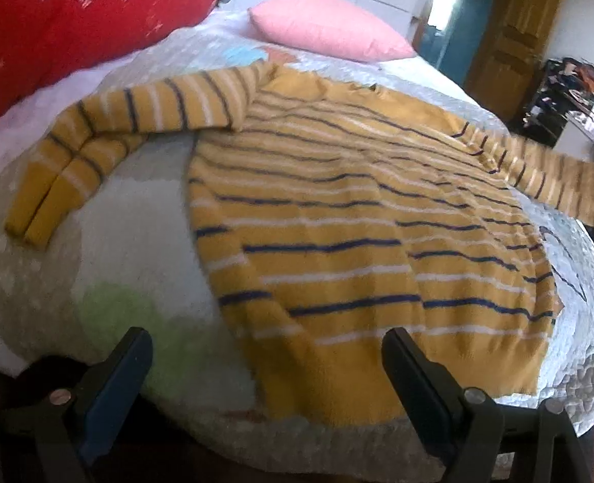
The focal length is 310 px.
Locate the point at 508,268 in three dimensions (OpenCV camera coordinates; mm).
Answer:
(188, 23, 230)

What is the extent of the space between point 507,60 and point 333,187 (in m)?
3.097

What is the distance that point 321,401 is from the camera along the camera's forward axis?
155 mm

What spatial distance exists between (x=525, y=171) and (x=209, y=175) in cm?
46.5

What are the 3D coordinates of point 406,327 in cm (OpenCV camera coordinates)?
(6.7, 5.2, 17.8)

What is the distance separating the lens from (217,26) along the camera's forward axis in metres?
0.785

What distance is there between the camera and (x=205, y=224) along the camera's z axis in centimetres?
17.9

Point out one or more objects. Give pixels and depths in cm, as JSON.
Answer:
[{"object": "pink pillow", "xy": [323, 26], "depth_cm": 60.2}, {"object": "small sweater", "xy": [348, 228], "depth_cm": 20.8}]

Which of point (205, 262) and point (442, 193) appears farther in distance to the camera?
point (442, 193)

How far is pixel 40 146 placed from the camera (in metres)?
0.161

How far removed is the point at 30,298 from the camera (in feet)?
0.501

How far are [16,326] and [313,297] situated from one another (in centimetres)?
22.3

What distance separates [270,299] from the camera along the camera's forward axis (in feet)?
0.538

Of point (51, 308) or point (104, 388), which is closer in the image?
point (104, 388)

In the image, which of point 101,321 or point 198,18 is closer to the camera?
point 101,321

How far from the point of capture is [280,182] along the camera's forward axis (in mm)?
238

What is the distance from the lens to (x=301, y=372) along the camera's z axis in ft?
0.515

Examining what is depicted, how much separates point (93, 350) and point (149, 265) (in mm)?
70
